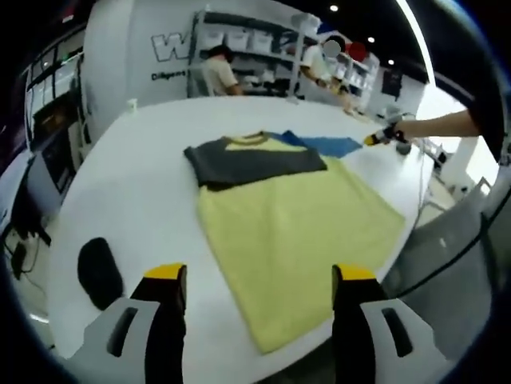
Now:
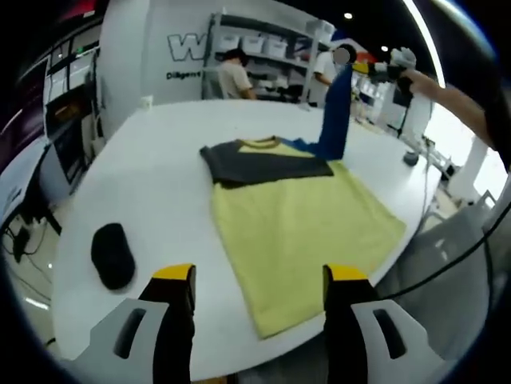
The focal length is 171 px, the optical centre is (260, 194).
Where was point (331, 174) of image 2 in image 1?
[325, 167]
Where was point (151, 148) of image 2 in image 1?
[135, 152]
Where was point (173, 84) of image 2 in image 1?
[159, 85]
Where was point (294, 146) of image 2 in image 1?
[284, 140]
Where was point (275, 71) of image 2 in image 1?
[260, 66]
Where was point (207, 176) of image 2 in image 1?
[192, 179]
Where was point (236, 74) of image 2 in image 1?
[222, 70]
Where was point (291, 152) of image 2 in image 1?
[280, 147]
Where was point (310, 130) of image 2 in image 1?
[300, 124]
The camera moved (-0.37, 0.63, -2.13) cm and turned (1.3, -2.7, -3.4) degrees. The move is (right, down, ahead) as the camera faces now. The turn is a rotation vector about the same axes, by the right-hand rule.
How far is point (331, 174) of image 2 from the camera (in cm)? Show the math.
Same point in image 1: (325, 167)
Lens distortion: too large to triangulate
Depth by eye ≈ 39.6 cm
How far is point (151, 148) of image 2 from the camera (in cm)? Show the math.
Same point in image 1: (135, 152)
Lens distortion: too large to triangulate
Depth by eye ≈ 39.2 cm
